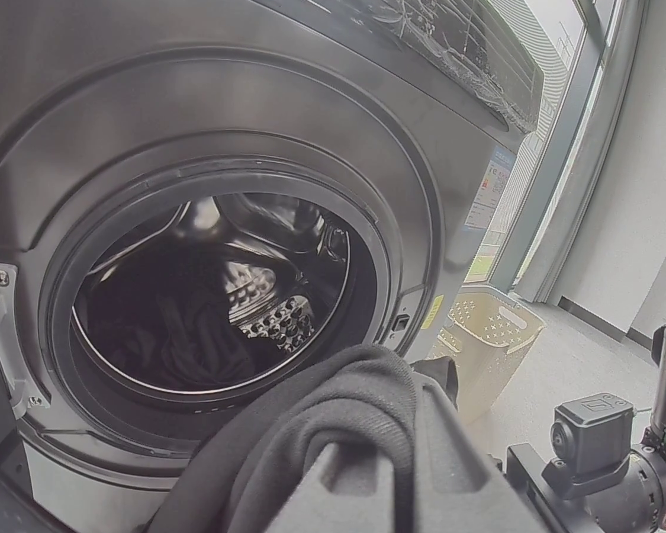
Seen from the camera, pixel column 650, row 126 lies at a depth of 121.6cm.
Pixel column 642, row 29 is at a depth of 104.4cm.
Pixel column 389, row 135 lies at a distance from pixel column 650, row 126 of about 240.0cm.
